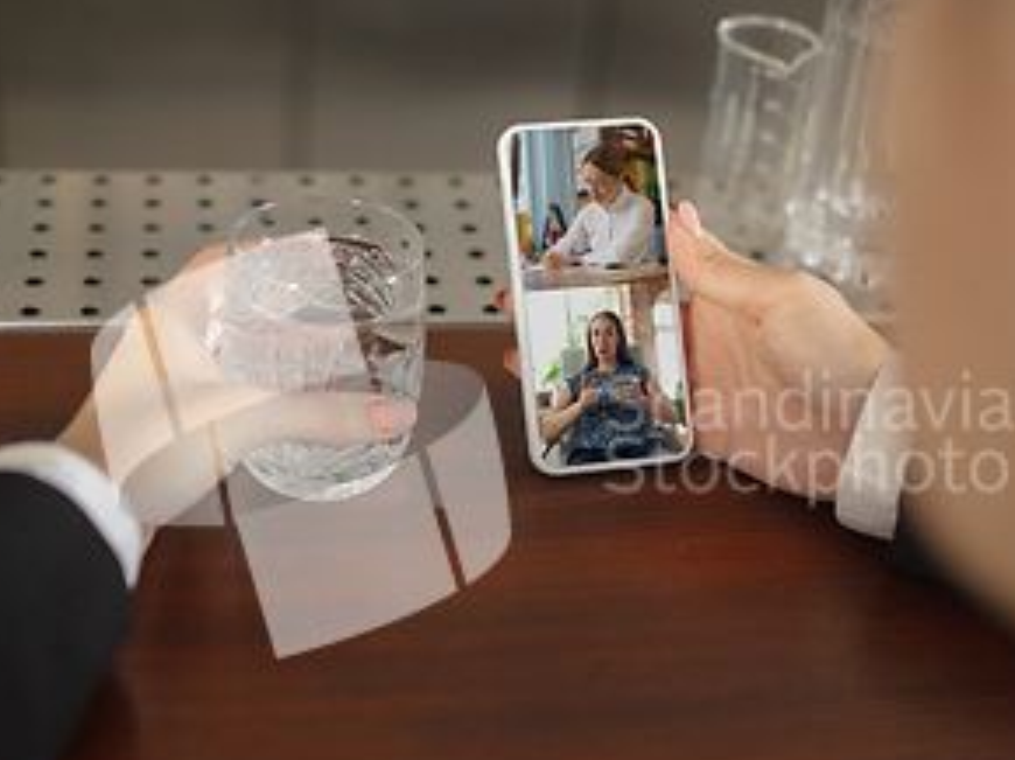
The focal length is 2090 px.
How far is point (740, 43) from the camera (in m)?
1.062
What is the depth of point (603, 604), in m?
0.783
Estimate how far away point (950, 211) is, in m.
0.619
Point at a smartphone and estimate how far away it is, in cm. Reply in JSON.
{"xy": [593, 295], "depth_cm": 84.0}
